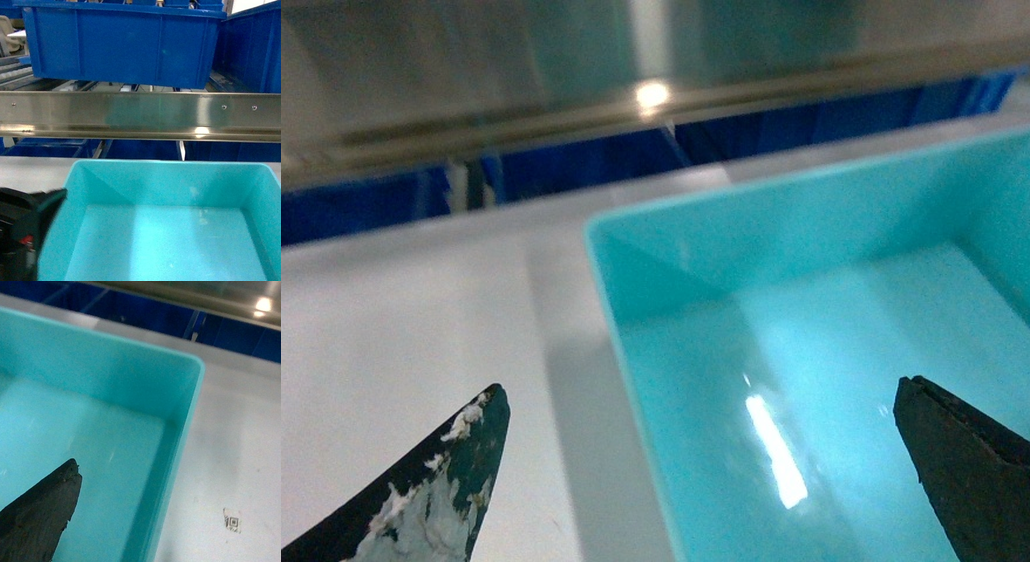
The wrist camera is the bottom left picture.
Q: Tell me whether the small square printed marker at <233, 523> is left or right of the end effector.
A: right
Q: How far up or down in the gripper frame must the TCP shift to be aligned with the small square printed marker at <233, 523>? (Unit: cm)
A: down by 14.4 centimeters
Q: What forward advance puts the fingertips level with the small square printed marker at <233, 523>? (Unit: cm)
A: approx. 8.3 centimeters
